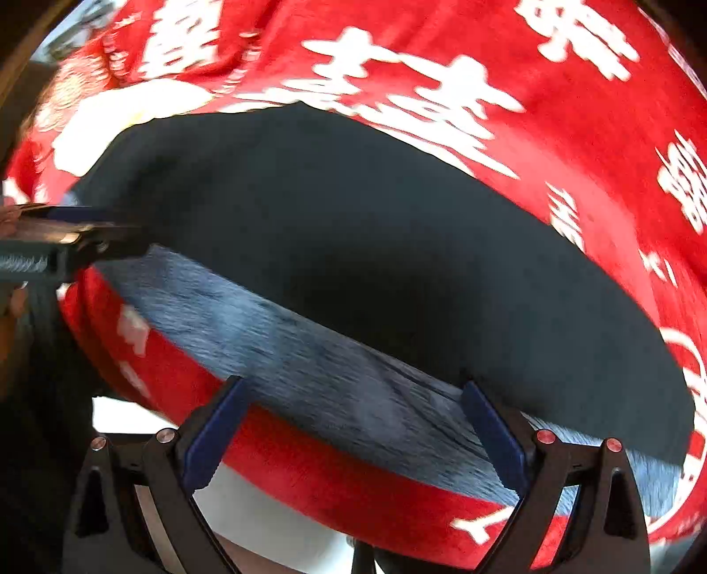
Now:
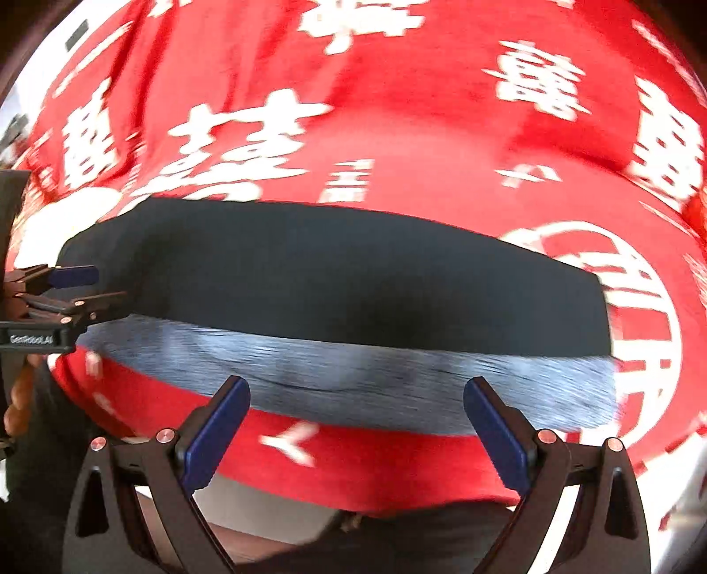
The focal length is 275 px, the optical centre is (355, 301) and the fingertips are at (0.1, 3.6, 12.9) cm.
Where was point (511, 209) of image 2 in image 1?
[651, 298]
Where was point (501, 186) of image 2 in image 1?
[644, 269]
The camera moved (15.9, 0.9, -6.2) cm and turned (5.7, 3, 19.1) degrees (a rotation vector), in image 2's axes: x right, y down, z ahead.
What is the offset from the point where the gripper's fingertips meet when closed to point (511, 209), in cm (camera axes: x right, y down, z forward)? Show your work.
Same point in image 1: (651, 298)
Lens distortion: too large to triangulate
Estimated depth ≈ 23.2 cm
Right of the camera ≈ 15.6 cm
Down from the camera ≈ -9.3 cm
From the fingertips = (right, down, depth) - fingertips = (15.6, -9.3, 23.2) - (0.1, 3.6, 12.9) = (15.5, -12.9, 10.3) cm
Would closing now pinch that exact spot? no
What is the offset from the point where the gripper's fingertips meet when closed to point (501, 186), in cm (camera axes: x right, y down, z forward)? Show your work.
Same point in image 1: (644, 269)
Lens distortion: too large to triangulate
Estimated depth ≈ 25.6 cm
Right of the camera ≈ 16.3 cm
Down from the camera ≈ -13.0 cm
From the fingertips = (right, down, depth) - fingertips = (16.3, -13.0, 25.6) - (0.1, 3.6, 12.9) = (16.2, -16.6, 12.7) cm
Would closing now pinch that exact spot? no
